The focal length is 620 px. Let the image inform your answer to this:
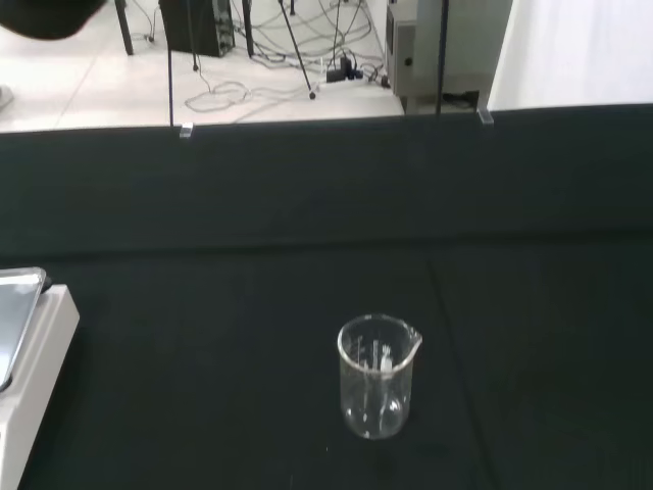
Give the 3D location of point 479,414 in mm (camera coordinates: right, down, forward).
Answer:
(140, 158, 586)

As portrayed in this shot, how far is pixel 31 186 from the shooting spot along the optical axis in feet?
2.915

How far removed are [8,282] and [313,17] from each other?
3324mm

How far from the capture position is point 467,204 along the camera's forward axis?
84.2cm

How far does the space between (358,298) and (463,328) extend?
4.73 inches

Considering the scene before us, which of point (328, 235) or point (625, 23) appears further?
point (625, 23)

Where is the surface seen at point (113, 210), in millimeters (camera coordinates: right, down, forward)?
(-290, -47, 843)

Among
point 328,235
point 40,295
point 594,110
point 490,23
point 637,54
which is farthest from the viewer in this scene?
point 490,23

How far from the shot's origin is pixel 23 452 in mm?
541

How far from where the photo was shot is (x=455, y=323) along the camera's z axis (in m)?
0.675

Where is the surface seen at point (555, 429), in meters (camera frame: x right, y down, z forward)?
(0.206, 0.167, 0.573)

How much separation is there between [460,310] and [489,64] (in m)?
1.855

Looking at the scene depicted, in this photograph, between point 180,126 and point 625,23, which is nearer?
point 180,126

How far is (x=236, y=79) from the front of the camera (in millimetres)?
3027

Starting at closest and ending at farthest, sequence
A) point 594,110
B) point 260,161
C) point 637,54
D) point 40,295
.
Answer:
point 40,295 → point 260,161 → point 594,110 → point 637,54

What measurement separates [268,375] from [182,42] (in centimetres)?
290.0

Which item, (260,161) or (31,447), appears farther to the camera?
(260,161)

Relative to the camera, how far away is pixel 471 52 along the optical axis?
7.555ft

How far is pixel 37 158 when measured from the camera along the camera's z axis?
3.107 feet

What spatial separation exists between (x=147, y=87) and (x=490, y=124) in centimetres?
228.7

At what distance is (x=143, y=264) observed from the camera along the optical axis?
2.479ft

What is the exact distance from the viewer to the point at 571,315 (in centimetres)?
68.2

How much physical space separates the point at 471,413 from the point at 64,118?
2567mm
